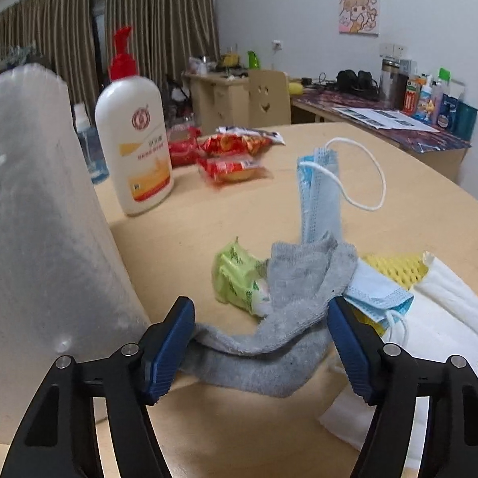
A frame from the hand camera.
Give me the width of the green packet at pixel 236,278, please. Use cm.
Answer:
3.7
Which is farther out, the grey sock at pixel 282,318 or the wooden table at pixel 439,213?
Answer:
wooden table
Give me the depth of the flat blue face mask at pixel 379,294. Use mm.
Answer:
135
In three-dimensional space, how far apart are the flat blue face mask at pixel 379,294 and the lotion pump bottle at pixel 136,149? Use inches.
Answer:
9.4
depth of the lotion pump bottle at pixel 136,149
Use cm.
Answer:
21.0
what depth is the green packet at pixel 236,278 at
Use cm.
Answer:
14.4
